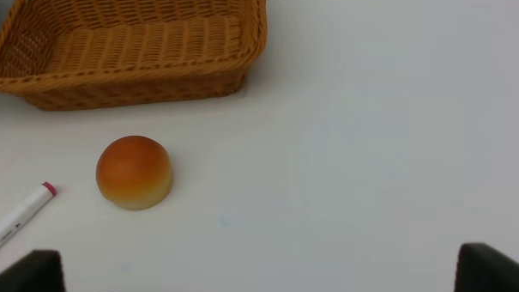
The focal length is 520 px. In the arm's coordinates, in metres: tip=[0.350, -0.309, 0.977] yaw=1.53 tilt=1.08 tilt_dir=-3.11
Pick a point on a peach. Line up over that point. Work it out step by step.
Peach: pixel (134, 173)
Spot straight below the gripper: below the picture
Offset right in the picture ≈ -0.128 m
Offset up in the picture ≈ 0.204 m
Picture right, in the arm's axes = (cos(yaw), sin(yaw)) = (cos(1.53), sin(1.53)) = (0.041, 0.999)
Picture up, in the arm's axes = (-sin(yaw), cos(yaw)) = (-0.999, 0.041)
Move = offset right × picture right + offset up × picture up = -0.128 × (0.041, 0.999) + 0.204 × (-0.999, 0.041) = (-0.209, -0.120) m
Target = tip + move = (0.350, -0.309) + (-0.209, -0.120) = (0.141, -0.429) m
Distance to move = √((-0.209)² + (-0.120)²) = 0.241 m
Lined up already (within 0.02 m)? 0.241 ≥ 0.02, so no
